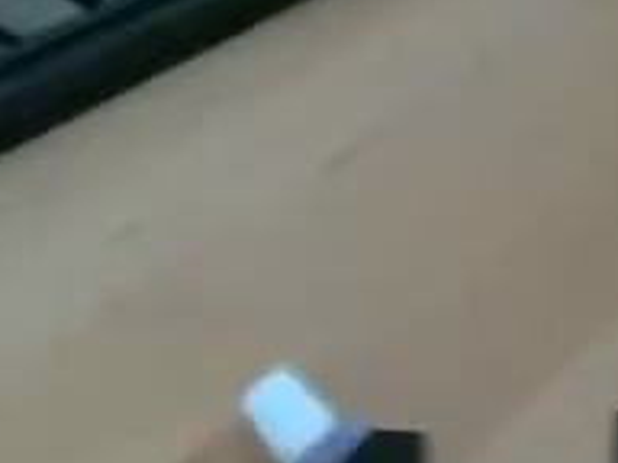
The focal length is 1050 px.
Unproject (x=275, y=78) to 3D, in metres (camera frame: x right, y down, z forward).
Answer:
(-0.010, -0.050, 0.348)

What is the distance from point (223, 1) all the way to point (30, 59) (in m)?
0.068

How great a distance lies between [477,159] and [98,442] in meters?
0.146

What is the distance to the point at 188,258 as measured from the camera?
300mm

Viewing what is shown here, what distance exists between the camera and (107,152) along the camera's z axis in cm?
32.4

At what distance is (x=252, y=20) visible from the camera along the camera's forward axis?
1.199 feet

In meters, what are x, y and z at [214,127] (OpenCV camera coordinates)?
(-0.029, -0.033, 0.334)

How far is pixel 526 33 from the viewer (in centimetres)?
37.2

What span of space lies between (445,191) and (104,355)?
0.371ft

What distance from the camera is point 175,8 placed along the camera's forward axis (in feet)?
1.134

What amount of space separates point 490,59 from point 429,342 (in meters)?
0.122

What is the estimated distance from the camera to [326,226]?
1.015ft

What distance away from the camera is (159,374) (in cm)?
27.6

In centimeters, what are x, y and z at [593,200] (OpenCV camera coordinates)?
(9.0, -1.0, 32.1)

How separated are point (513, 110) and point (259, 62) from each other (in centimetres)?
8.6

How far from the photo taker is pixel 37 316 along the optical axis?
28.6cm

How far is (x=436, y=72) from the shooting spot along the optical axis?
355 millimetres
